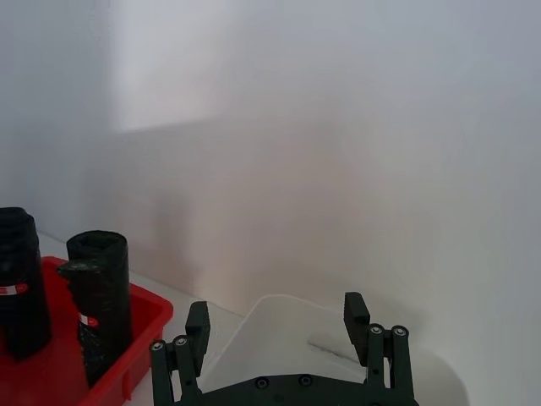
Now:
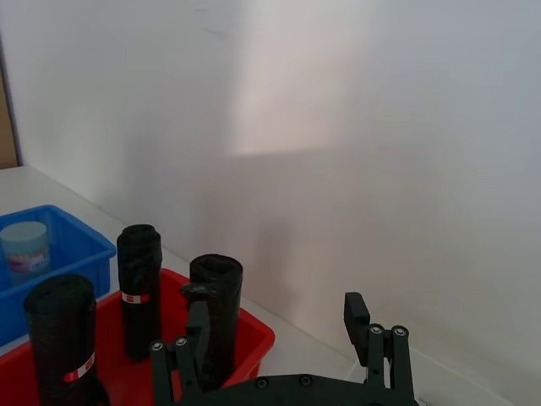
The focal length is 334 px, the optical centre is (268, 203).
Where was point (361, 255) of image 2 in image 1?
[252, 220]
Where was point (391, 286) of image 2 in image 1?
[281, 246]
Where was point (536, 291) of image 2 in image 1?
[392, 233]
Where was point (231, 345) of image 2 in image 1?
[124, 321]
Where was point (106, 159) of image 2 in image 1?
out of view
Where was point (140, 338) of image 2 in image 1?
[22, 333]
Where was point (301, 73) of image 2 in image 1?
[177, 42]
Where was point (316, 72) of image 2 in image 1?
[192, 41]
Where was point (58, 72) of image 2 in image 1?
out of view
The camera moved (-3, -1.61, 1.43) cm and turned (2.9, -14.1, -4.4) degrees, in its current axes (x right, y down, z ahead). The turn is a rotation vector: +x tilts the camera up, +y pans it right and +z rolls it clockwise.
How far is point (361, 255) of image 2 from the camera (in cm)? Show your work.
Match in image 1: (252, 220)
Lens distortion: small
Corrected for the turn = (252, 220) rotated by (-2.9, 14.1, 4.4) degrees = (333, 239)
Parallax in x = 333 - 361 = -28 px
Pixels from centre = 333 - 268 = 65 px
Depth = (focal length * move right - pixels from centre * move ahead) / parallax = (334 * (-3) - 65 * 1.43) / (-28) = (-1002 - 92.95) / (-28) = -1094.95 / (-28) = 39.1 cm
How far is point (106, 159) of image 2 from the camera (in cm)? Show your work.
Match in image 1: out of view, so can't triangulate
Depth: about 60.4 cm
